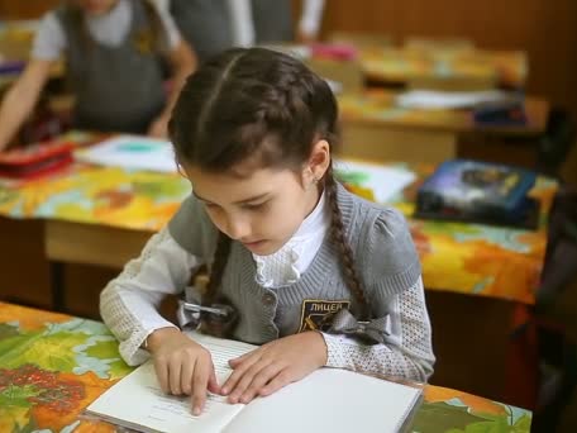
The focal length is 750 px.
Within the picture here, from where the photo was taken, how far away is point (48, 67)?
2077mm

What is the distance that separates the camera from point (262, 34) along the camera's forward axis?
3.47m

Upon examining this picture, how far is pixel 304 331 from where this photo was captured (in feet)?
3.40

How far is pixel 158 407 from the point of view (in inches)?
33.4

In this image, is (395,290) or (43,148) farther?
(43,148)

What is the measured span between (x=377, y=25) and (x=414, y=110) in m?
3.11

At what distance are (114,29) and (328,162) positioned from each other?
138cm

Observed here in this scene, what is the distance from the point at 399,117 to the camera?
2.38m

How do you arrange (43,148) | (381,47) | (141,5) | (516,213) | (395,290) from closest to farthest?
(395,290) < (516,213) < (43,148) < (141,5) < (381,47)

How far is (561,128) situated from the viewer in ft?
7.56

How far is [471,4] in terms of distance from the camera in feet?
16.8

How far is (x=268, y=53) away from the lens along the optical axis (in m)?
0.91

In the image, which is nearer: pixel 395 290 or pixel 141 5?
pixel 395 290

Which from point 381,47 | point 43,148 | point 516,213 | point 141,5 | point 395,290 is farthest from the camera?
point 381,47

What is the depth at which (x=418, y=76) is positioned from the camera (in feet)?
9.95

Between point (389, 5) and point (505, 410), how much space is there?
4812 millimetres

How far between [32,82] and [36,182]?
20.5 inches

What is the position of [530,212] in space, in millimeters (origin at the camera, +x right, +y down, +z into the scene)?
(463, -8, 1458)

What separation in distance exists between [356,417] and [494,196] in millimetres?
740

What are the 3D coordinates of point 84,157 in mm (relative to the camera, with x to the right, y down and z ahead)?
(-496, -143, 1812)

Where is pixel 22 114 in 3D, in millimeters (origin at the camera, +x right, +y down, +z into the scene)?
(-710, -272, 1984)

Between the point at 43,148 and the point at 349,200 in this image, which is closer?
the point at 349,200

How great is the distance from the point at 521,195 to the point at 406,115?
39.4 inches
